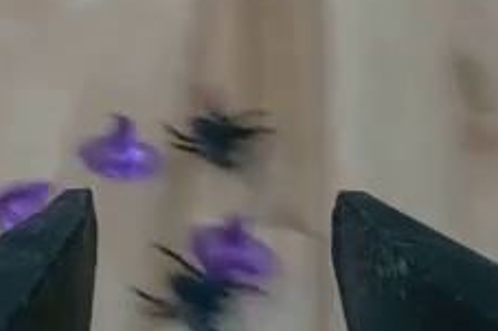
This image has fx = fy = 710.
Operator: From the camera's viewpoint, should the small purple trinket at x=121, y=156 be moved left or right to close the sideways gap to the tiny purple trinket at x=233, y=255?
Robot: Right
Operator: If the small purple trinket at x=121, y=156 tows the tiny purple trinket at x=233, y=255 behind it, which way is the pair heading in the image, right or left?
Robot: Left
Operator: Sliding a ruler held flat across the picture from its bottom edge upward, which of the black spider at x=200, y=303 or the small purple trinket at x=121, y=156 does the ruler reach first?
Robot: The black spider
